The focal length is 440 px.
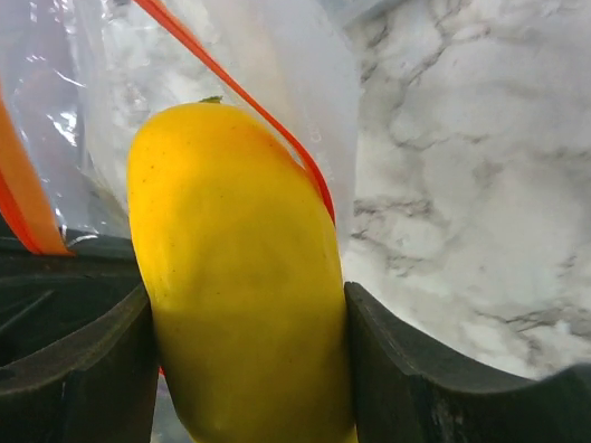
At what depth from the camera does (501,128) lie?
21.5 cm

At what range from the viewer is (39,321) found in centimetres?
14.2

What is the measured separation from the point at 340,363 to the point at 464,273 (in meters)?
0.158

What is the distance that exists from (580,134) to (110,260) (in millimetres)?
196

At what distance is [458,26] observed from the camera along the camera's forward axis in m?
0.214

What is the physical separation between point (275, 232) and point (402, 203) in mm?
171

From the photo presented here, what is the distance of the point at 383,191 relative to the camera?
27.5cm

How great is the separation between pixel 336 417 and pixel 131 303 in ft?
0.209

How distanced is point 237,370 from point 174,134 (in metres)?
0.064

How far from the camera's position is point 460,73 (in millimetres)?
220

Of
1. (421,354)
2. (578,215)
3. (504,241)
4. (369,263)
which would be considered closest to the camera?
(421,354)

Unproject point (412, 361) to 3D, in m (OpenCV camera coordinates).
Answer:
(0.021, 0.025, 0.079)

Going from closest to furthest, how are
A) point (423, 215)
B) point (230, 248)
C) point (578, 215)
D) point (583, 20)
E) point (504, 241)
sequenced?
point (230, 248) < point (583, 20) < point (578, 215) < point (504, 241) < point (423, 215)

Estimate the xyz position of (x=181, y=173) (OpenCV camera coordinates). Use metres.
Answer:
(-0.029, -0.012, 0.112)

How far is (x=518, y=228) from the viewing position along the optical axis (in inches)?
8.76

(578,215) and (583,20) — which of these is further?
(578,215)

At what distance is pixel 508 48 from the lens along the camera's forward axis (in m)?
0.202

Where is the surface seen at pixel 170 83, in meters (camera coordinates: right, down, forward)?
(-0.120, -0.131, 0.416)

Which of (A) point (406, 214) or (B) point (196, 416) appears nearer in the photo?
(B) point (196, 416)

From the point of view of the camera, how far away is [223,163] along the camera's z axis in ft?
0.372

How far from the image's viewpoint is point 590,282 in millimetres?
206

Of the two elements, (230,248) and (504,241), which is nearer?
(230,248)

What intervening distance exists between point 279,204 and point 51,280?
0.251 feet
